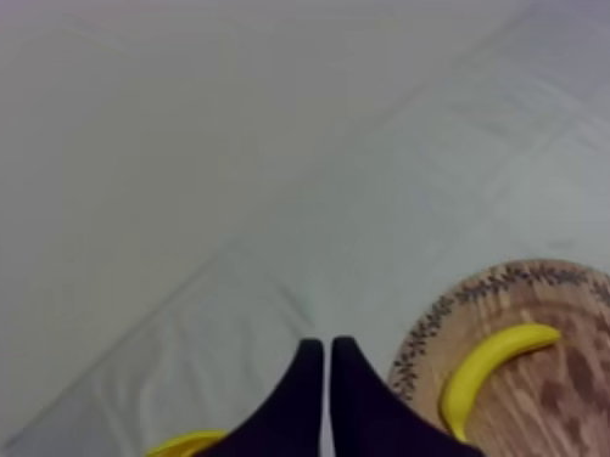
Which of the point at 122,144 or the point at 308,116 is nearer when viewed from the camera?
the point at 122,144

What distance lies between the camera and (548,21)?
28.60 inches

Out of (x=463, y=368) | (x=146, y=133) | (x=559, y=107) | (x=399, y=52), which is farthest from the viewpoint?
(x=399, y=52)

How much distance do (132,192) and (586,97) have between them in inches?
26.18

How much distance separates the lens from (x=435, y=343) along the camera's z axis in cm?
49.8

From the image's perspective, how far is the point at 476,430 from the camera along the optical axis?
0.43 m

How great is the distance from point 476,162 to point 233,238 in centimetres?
36.4

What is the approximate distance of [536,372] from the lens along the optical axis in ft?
1.45

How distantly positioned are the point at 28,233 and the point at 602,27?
0.96 m

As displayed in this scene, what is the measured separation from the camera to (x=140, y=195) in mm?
567

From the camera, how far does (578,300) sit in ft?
1.52

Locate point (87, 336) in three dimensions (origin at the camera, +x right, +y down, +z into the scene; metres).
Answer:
(-0.305, 0.149, 0.596)

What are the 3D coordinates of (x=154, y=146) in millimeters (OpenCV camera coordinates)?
(-184, -100, 550)

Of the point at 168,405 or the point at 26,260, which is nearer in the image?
the point at 26,260

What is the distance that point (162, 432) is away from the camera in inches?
21.77

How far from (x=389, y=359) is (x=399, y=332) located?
3.4cm

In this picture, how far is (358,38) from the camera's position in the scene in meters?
0.67
